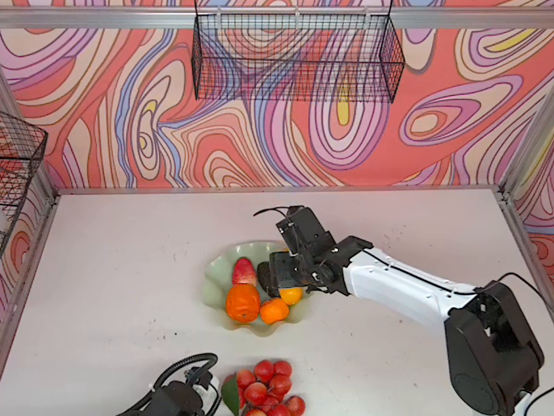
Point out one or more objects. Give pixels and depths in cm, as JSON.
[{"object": "large orange fake fruit", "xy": [243, 300], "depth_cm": 96.0}, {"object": "small orange tangerine", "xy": [272, 309], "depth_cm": 95.7}, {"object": "red yellow fake peach", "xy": [243, 272], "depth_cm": 101.9}]
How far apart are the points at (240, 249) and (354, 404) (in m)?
0.388
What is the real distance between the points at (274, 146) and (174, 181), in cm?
28.1
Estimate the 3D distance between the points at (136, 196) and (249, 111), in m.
0.392
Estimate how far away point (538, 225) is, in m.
1.166
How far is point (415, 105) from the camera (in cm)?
111.2
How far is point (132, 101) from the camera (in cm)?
108.6
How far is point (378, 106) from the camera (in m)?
1.113
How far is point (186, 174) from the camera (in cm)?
124.5
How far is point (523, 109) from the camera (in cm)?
111.5
